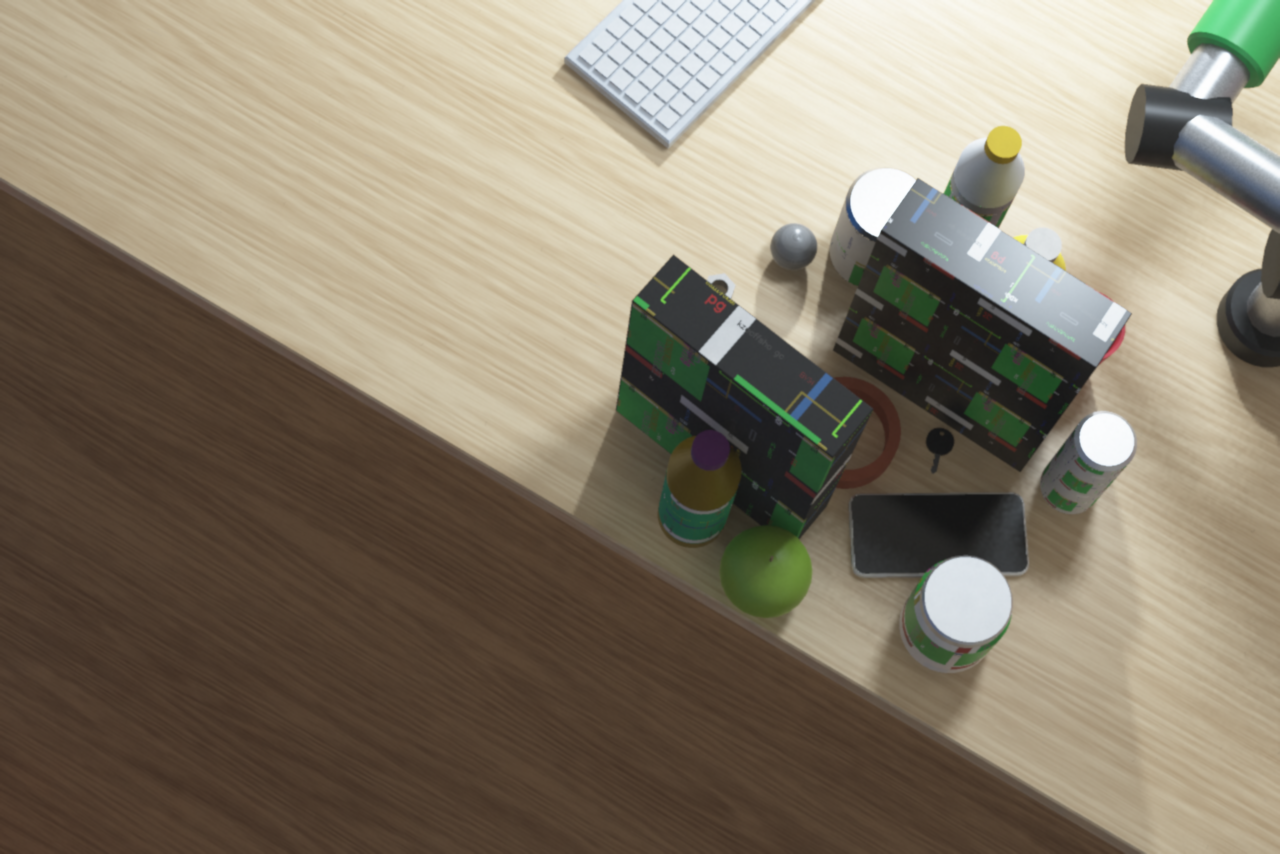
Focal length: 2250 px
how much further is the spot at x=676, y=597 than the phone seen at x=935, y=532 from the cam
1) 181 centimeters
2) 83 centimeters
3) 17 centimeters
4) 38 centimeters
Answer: 2)
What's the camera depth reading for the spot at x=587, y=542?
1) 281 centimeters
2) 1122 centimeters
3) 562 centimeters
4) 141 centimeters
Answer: 1)
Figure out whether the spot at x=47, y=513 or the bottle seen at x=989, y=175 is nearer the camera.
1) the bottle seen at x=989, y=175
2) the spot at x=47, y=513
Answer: 1)
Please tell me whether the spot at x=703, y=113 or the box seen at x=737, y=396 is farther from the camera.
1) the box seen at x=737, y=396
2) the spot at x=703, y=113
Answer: 2)
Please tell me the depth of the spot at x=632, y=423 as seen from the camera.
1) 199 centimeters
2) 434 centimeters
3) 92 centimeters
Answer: 1)
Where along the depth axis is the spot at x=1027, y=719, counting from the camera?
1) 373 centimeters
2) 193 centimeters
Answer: 2)
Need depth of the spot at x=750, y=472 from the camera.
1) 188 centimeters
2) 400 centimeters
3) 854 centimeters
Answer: 1)
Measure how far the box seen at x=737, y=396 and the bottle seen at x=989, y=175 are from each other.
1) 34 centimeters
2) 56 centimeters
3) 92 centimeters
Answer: 1)
